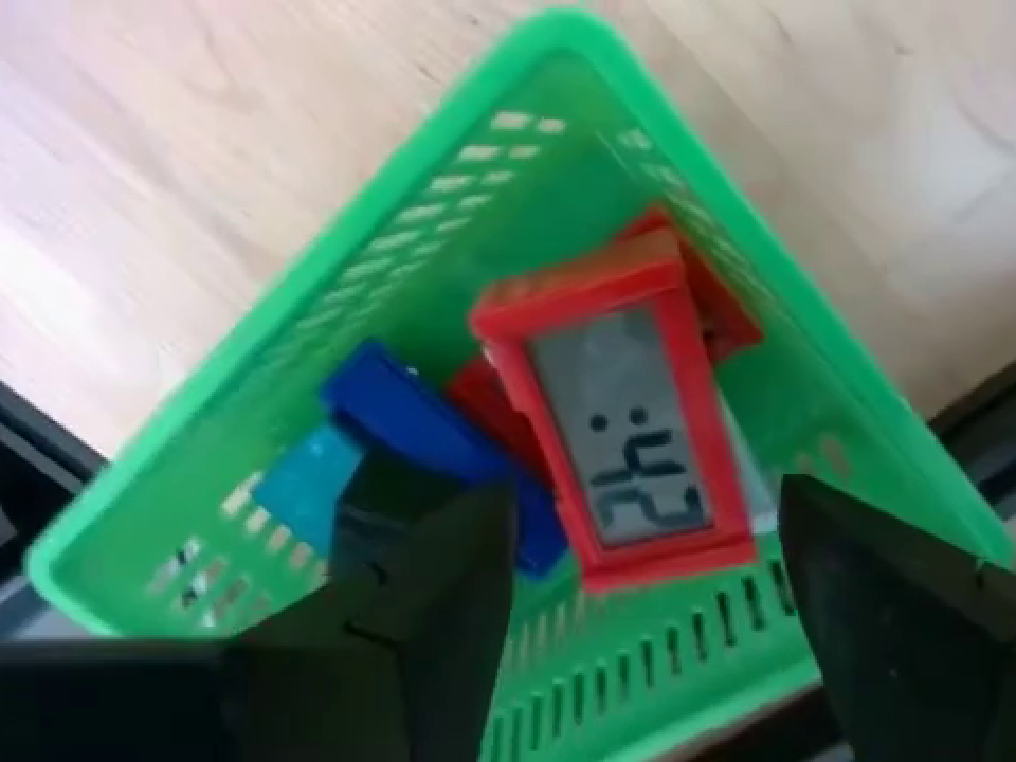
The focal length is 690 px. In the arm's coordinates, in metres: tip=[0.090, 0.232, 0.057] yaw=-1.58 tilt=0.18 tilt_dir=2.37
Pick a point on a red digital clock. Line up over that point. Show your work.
Red digital clock: at (621, 432)
Going straight down, the gripper lands at: (656, 423)
Offset right in the picture ≈ -0.006 m
Offset up in the picture ≈ -0.003 m
Picture right, in the arm's axes = (cos(yaw), sin(yaw)) = (cos(-1.58), sin(-1.58)) = (-0.009, -1.000)
Picture up, in the arm's axes = (-sin(yaw), cos(yaw)) = (1.000, -0.009)
Move = offset right · picture right + offset up · picture up = -0.006 · (-0.009, -1.000) + (-0.003) · (1.000, -0.009) = (-0.003, 0.006) m
Target = tip + move = (0.090, 0.232) + (-0.003, 0.006) = (0.087, 0.238) m
Length of the move = √((-0.003)² + 0.006²) = 0.007 m
Already lined up (within 0.02 m)? 0.007 < 0.02, so yes
